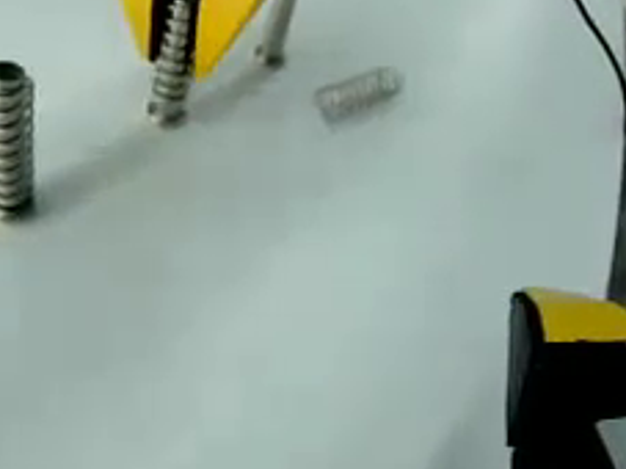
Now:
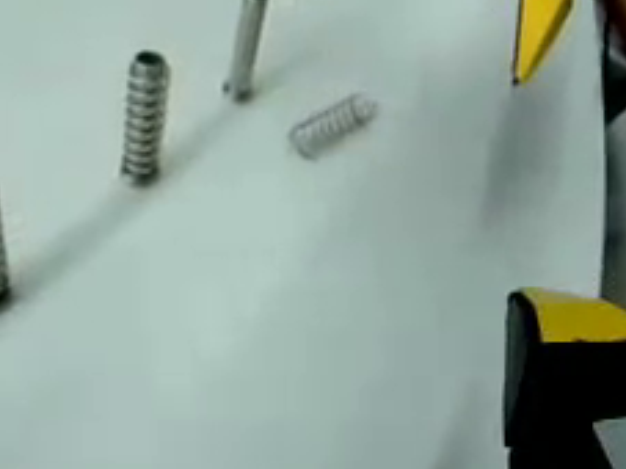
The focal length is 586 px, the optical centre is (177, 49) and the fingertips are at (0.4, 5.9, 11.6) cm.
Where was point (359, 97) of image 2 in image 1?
[387, 70]
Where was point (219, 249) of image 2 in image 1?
[239, 192]
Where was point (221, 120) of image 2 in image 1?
[251, 77]
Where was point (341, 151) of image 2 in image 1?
[366, 121]
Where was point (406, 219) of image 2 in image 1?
[423, 186]
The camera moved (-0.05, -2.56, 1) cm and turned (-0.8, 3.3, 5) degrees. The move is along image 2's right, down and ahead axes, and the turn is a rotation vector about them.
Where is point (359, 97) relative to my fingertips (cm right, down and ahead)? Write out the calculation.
Match in image 1: (387, 70)
Lens distortion: small
With the camera's turn undone = (387, 70) rotated by (0.8, -3.3, -5) degrees = (350, 45)
Disparity in y = 45 - 97 = -52 px
Pixels from centre = 45 - 49 = -4 px
Depth = (focal length · move down - pixels from centre · move ahead) / disparity = (586 · (-2.56) - (-4) · 1) / (-52) = (-1500.16 - (-4)) / (-52) = -1496.16 / (-52) = 28.8 cm
Right of the camera ≈ 9.3 cm
Down from the camera ≈ 2.5 cm
From the fingertips = (right, down, depth) - fingertips = (9.3, 2.5, 28.8) - (0.4, 5.9, 11.6) = (8.9, -3.4, 17.2) cm
Between the fingers? no
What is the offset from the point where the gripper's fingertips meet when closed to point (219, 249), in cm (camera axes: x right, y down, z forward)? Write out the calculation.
Match in image 1: (239, 192)
Lens distortion: too large to triangulate
Depth ≈ 20.8 cm
Right of the camera ≈ 1.5 cm
Down from the camera ≈ 7.4 cm
From the fingertips = (right, down, depth) - fingertips = (1.5, 7.4, 20.8) - (0.4, 5.9, 11.6) = (1.1, 1.5, 9.2) cm
Between the fingers? no
